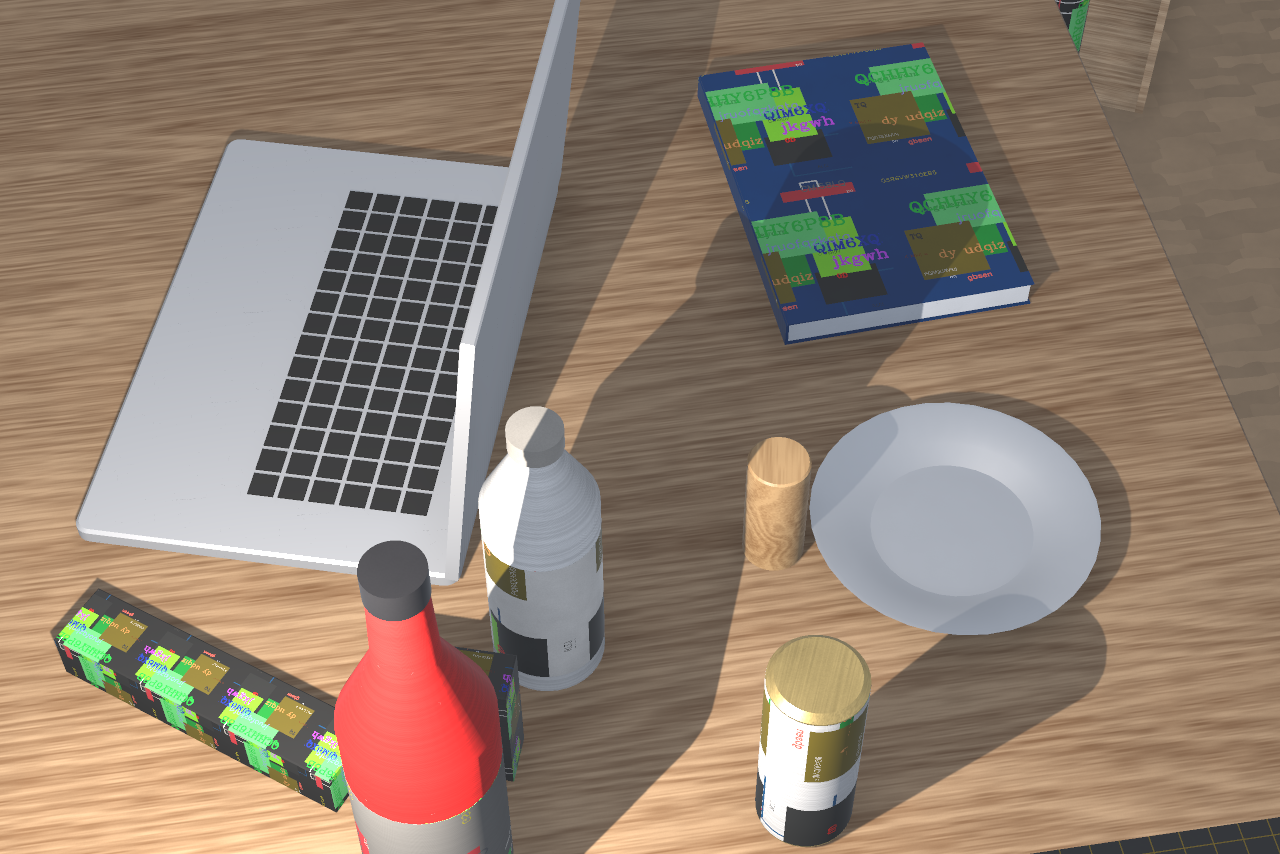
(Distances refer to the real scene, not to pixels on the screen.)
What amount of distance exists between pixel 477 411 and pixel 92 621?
0.25m

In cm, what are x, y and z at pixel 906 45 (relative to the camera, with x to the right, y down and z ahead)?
(19.3, -27.6, 151.5)

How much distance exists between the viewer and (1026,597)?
1219mm

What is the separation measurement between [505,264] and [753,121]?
14.69 inches

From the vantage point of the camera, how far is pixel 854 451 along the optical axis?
1.28 metres

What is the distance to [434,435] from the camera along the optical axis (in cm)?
129.6

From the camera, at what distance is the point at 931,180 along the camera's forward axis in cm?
142.7

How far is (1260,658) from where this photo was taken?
1206 millimetres

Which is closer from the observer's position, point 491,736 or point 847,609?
point 491,736

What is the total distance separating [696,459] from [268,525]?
0.26 meters

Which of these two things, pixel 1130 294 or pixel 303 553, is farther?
pixel 1130 294

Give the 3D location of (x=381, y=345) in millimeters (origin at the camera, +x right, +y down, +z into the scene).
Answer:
(-166, -52, 1343)

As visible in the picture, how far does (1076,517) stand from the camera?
125.2cm

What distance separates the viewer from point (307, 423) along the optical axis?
51.26 inches

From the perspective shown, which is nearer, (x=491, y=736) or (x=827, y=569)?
(x=491, y=736)

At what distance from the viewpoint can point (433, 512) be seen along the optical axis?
125.9cm

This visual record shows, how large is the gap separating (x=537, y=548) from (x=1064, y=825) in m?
0.33
